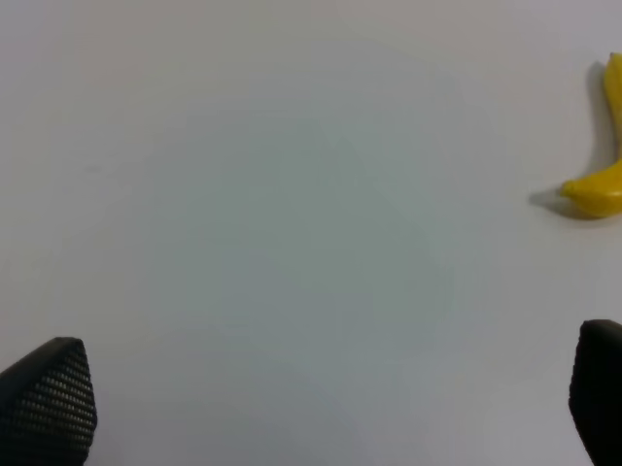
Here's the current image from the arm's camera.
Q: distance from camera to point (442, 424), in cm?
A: 36 centimeters
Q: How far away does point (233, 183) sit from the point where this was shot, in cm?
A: 44 centimeters
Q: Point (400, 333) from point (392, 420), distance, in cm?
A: 6 centimeters
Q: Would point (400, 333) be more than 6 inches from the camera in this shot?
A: yes
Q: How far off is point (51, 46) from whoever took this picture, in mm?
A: 507 millimeters
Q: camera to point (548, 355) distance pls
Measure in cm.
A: 38 centimeters
